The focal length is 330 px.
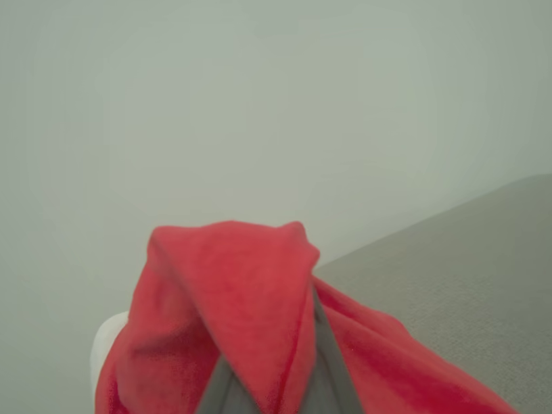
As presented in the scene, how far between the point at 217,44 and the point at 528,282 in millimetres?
632

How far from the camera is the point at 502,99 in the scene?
1044 mm

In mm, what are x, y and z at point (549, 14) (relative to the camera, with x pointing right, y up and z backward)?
(874, 616, -1038)

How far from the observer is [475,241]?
0.497 metres

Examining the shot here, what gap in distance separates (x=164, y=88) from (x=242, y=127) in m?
0.166

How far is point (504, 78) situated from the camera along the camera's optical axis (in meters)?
1.034

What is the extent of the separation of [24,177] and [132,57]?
0.910ft

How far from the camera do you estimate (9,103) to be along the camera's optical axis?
527mm

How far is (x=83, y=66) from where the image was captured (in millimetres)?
563

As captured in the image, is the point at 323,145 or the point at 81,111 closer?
the point at 81,111

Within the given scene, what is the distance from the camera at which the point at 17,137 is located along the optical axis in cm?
53.9

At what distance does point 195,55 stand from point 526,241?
0.630 meters

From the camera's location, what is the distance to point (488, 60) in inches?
38.82

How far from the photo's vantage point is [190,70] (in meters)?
0.635

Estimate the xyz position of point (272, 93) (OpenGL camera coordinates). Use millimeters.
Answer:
(-7, 240, -710)

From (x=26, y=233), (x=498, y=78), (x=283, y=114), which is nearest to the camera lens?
(x=26, y=233)

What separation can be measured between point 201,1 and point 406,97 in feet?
1.792

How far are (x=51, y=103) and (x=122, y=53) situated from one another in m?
0.146

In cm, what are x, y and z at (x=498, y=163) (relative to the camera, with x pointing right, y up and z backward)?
(73.4, 14.4, -109.1)

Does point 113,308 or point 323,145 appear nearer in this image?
point 113,308

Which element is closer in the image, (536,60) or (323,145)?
(323,145)

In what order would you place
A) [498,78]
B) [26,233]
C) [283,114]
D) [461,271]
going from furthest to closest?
[498,78]
[283,114]
[26,233]
[461,271]

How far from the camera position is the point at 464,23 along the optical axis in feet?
3.011
